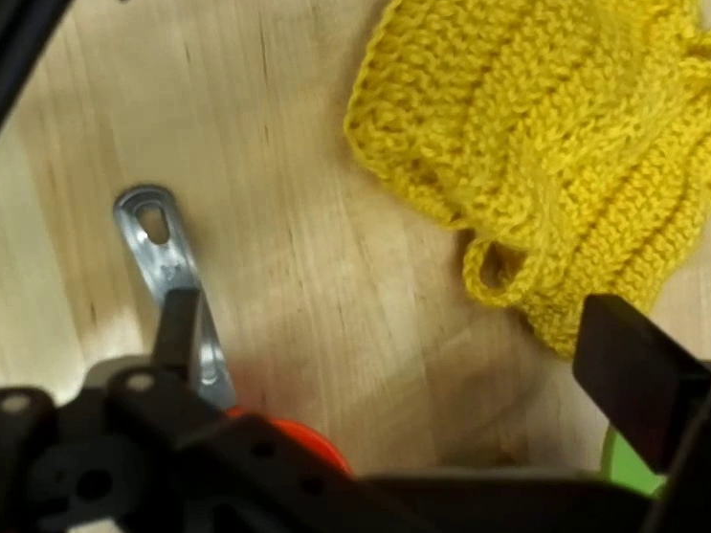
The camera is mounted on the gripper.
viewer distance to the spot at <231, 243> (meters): 0.239
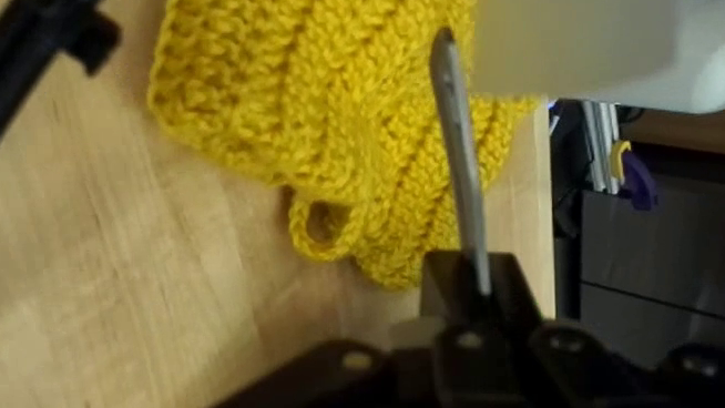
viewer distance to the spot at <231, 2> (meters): 0.230
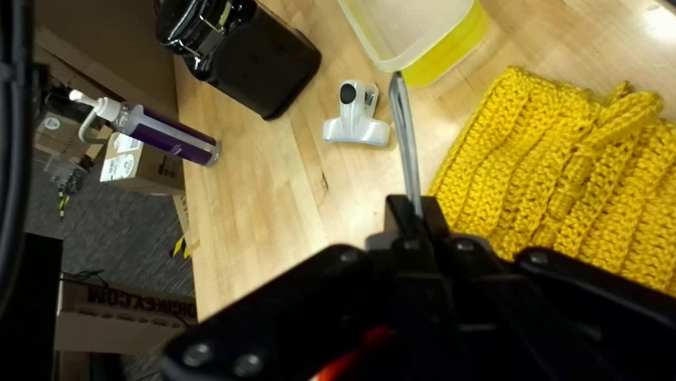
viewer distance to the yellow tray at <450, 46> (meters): 0.418
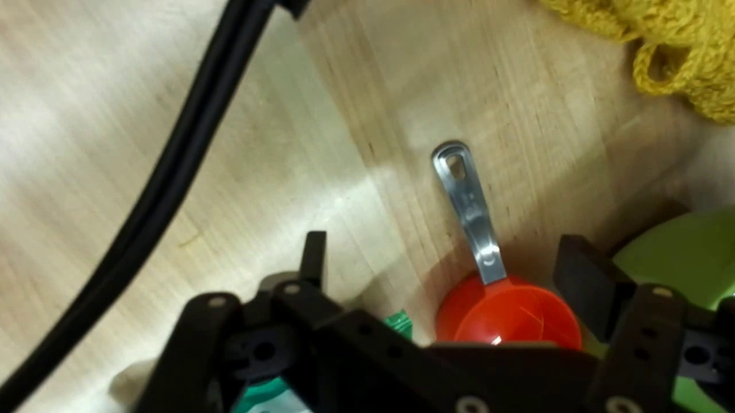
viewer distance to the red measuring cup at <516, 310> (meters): 0.249
